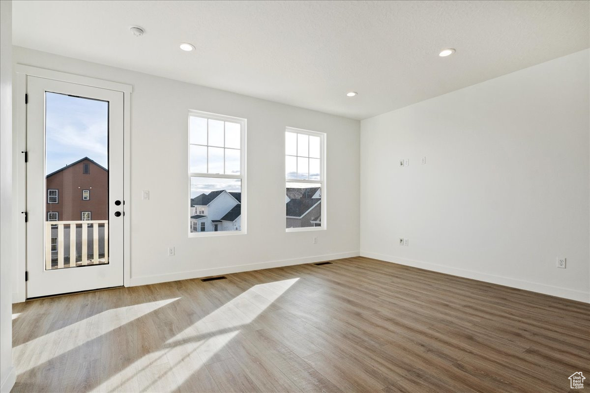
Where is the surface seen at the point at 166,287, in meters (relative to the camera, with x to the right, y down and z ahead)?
(-1.64, 1.16, 3.76)

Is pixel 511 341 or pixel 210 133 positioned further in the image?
pixel 210 133

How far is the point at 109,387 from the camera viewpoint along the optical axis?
5.71ft

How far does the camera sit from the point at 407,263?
5172 millimetres

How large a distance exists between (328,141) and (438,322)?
12.5 ft

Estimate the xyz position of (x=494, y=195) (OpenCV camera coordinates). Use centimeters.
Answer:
(273, -1, 404)

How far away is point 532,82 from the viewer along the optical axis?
3688mm

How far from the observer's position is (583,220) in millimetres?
3297

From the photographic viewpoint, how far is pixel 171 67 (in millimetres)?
3705

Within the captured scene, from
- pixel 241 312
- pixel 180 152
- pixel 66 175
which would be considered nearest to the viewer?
pixel 241 312

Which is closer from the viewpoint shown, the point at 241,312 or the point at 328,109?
the point at 241,312

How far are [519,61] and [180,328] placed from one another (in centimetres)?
470

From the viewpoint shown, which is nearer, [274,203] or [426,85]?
[426,85]

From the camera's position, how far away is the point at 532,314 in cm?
290

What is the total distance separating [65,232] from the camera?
344cm

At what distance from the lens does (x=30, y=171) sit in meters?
3.28

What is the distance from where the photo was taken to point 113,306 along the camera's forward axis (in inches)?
120

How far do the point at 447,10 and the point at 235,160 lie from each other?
332cm

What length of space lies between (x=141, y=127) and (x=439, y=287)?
14.5 feet

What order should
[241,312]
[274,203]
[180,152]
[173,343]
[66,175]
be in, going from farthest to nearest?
[274,203], [180,152], [66,175], [241,312], [173,343]

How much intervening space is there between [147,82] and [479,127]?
4.65m

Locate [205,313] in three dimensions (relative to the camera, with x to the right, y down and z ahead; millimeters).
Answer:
(-879, 1150, 2906)

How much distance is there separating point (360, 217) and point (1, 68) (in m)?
5.54
